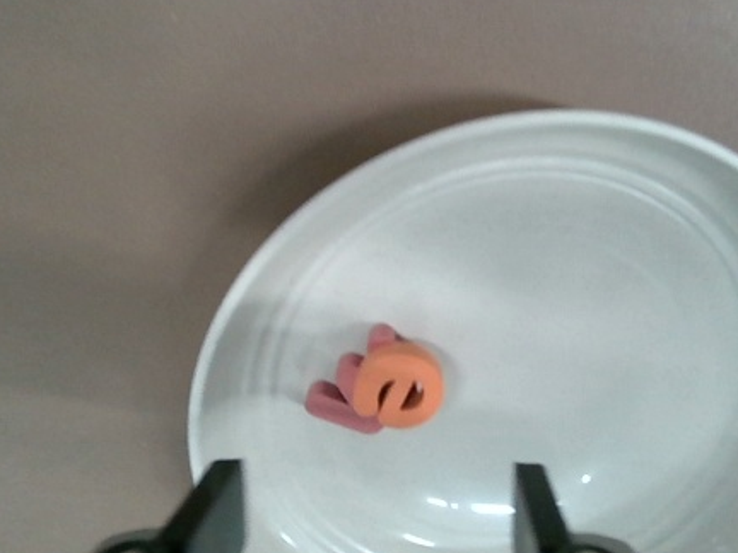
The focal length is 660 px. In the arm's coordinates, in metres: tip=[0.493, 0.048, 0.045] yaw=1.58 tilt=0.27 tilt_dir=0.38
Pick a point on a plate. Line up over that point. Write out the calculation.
Plate: at (629, 302)
Spot straight below the gripper: (376, 418)
Error right in the image: about 0.079 m
Error up in the image: about 0.027 m
Image right, in the arm's axes = (cos(yaw), sin(yaw)) = (cos(1.58), sin(1.58)) = (-0.009, 1.000)
Image up, in the arm's axes = (-sin(yaw), cos(yaw)) = (-1.000, -0.009)
Move = error right * image right + error up * image up = 0.079 * (-0.009, 1.000) + 0.027 * (-1.000, -0.009) = (-0.028, 0.079) m
Target = tip + move = (0.493, 0.048) + (-0.028, 0.079) = (0.465, 0.127) m
Distance to move = sqrt((-0.028)^2 + 0.079^2) = 0.084 m
Lined up to begin with (within 0.02 m)? 0.084 >= 0.02, so no
